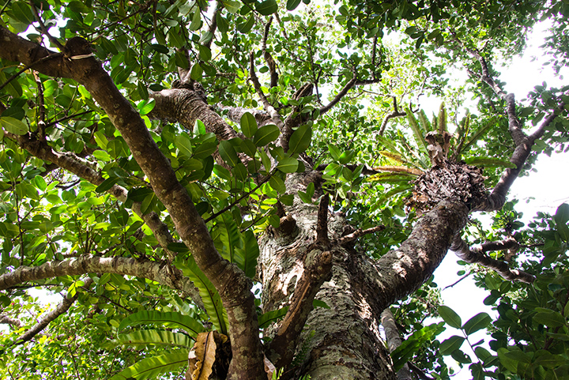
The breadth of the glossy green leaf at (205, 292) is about 0.08 m.
